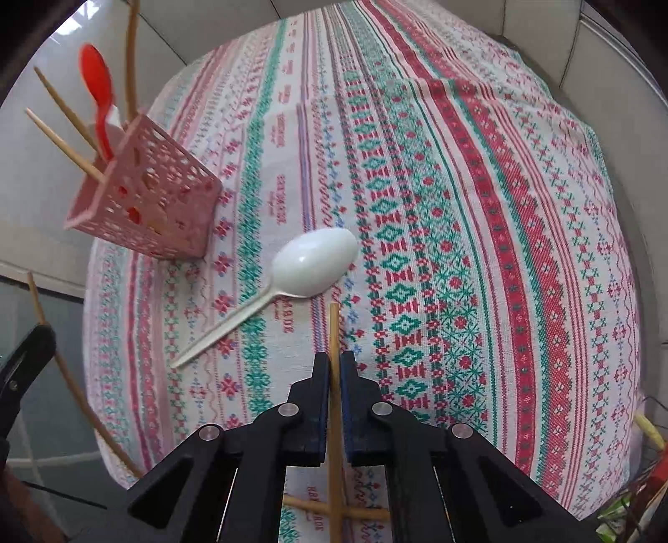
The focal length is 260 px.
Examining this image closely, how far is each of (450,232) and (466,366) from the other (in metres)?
0.077

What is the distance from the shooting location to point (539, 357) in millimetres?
112

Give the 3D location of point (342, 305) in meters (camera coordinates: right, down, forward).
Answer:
(0.004, 0.007, 0.146)

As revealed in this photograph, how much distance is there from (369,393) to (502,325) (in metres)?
0.088

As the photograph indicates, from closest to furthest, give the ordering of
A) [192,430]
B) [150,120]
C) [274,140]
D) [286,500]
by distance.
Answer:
[150,120] → [286,500] → [192,430] → [274,140]

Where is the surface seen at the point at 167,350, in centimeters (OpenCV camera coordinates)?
(-13.7, 4.6, 17.4)

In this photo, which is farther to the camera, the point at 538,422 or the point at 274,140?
the point at 274,140

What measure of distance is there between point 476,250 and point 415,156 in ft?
0.249

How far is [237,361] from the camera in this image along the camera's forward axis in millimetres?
156

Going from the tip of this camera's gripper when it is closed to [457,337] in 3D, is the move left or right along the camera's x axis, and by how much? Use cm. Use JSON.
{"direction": "right", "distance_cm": 6.5}

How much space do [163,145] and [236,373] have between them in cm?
16.0

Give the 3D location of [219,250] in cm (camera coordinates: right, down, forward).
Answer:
(-8.5, -3.2, 17.5)

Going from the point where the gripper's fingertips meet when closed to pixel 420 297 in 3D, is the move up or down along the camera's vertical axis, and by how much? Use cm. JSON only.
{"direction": "up", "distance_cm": 3.4}

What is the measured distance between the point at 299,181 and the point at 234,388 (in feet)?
0.486

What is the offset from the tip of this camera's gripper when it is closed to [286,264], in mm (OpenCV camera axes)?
(-29, -53, 15)

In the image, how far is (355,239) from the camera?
0.149 meters

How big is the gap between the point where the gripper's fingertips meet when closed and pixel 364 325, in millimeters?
27

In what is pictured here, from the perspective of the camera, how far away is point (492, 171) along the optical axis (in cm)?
13.4

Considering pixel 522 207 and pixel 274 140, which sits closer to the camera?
pixel 522 207

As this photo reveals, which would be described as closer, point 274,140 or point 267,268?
point 267,268

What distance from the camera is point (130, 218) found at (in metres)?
0.109

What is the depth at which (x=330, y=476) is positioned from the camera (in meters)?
0.119

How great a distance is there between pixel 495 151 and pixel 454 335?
0.132 meters

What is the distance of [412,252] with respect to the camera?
14.1cm

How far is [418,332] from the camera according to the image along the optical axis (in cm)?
13.4

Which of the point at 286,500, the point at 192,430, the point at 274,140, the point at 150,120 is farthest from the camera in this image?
the point at 274,140

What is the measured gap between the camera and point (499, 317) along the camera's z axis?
0.123m
